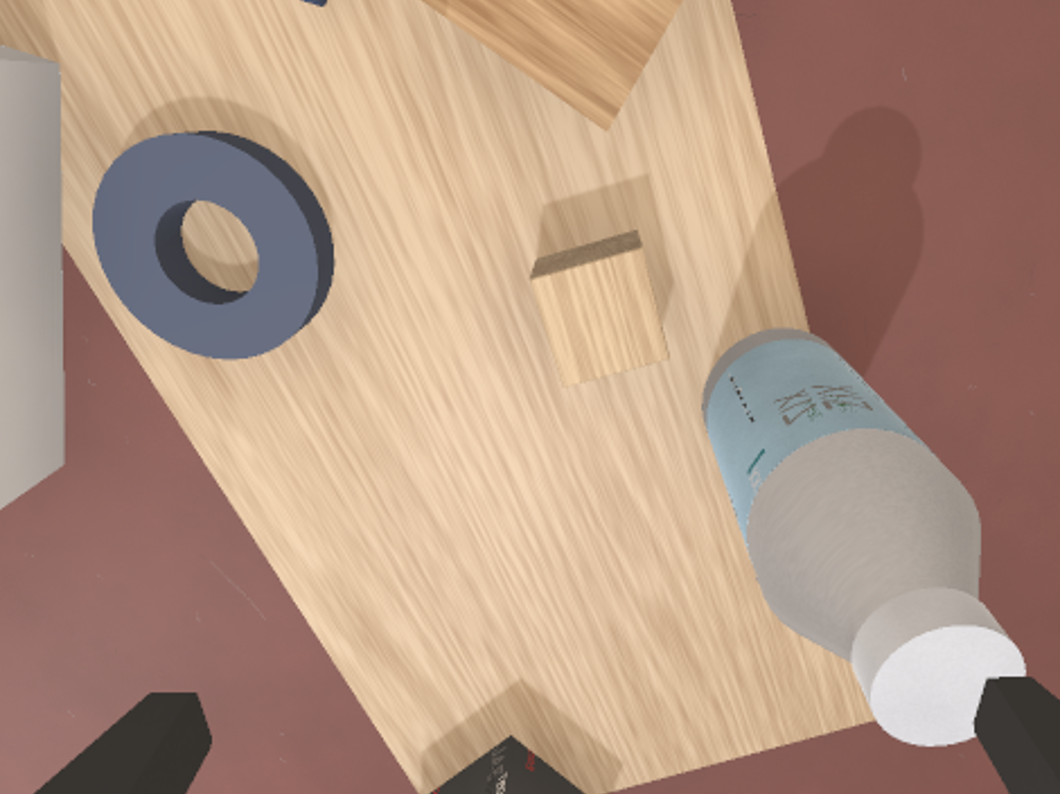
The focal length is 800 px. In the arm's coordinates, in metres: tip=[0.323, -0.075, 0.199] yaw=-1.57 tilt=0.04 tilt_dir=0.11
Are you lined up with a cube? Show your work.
Cube: pixel (598, 310)
Where the gripper would land: (593, 329)
Gap right in the image ≈ 0.002 m
Gap up in the image ≈ 0.006 m
Image right, in the arm's axes = (cos(yaw), sin(yaw)) = (cos(-1.57), sin(-1.57)) = (0.001, -1.000)
Image up, in the arm's axes = (-sin(yaw), cos(yaw)) = (1.000, 0.001)
Move = gap right * image right + gap up * image up = 0.002 * (0.001, -1.000) + 0.006 * (1.000, 0.001) = (0.006, -0.002) m
Target = tip + move = (0.323, -0.075) + (0.006, -0.002) = (0.329, -0.077) m
Length of the move = sqrt(0.006^2 + (-0.002)^2) = 0.006 m
Lined up (within 0.02 m)? 0.006 < 0.02, so yes
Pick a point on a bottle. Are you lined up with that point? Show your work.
Bottle: pixel (855, 533)
Where the gripper would land: (593, 329)
Gap right in the image ≈ 0.057 m
Gap up in the image ≈ -0.021 m
Image right, in the arm's axes = (cos(yaw), sin(yaw)) = (cos(-1.57), sin(-1.57)) = (0.001, -1.000)
Image up, in the arm's axes = (-sin(yaw), cos(yaw)) = (1.000, 0.001)
Move = gap right * image right + gap up * image up = 0.057 * (0.001, -1.000) + (-0.021) * (1.000, 0.001) = (-0.021, -0.057) m
Target = tip + move = (0.323, -0.075) + (-0.021, -0.057) = (0.302, -0.132) m
Length of the move = sqrt((-0.021)^2 + (-0.057)^2) = 0.061 m
Lined up (within 0.02 m)? 0.061 >= 0.02, so no
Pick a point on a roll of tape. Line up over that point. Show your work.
Roll of tape: pixel (161, 258)
Where the gripper would land: (593, 329)
Gap right in the image ≈ -0.139 m
Gap up in the image ≈ 0.019 m
Image right, in the arm's axes = (cos(yaw), sin(yaw)) = (cos(-1.57), sin(-1.57)) = (0.001, -1.000)
Image up, in the arm's axes = (-sin(yaw), cos(yaw)) = (1.000, 0.001)
Move = gap right * image right + gap up * image up = -0.139 * (0.001, -1.000) + 0.019 * (1.000, 0.001) = (0.019, 0.139) m
Target = tip + move = (0.323, -0.075) + (0.019, 0.139) = (0.342, 0.064) m
Length of the move = sqrt(0.019^2 + 0.139^2) = 0.140 m
Lined up to begin with (within 0.02 m)? 0.140 >= 0.02, so no
